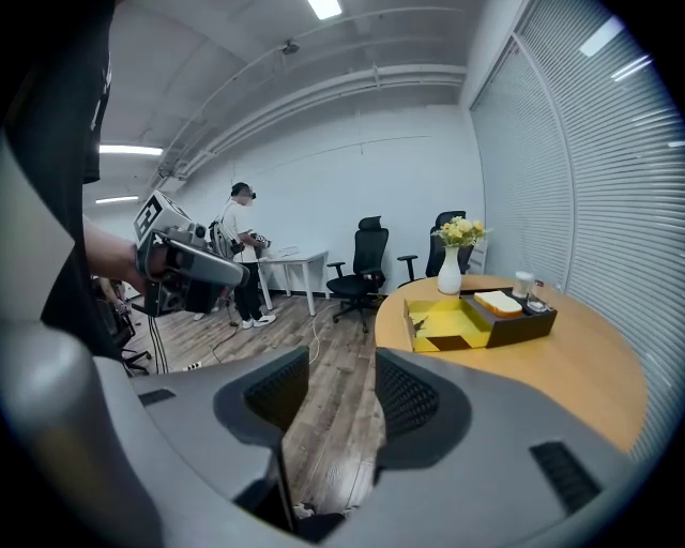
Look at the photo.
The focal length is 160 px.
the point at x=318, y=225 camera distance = 2.2 m
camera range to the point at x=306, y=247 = 2.4 m
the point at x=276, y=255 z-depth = 2.2 m
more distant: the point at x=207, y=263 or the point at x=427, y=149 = The point at x=427, y=149
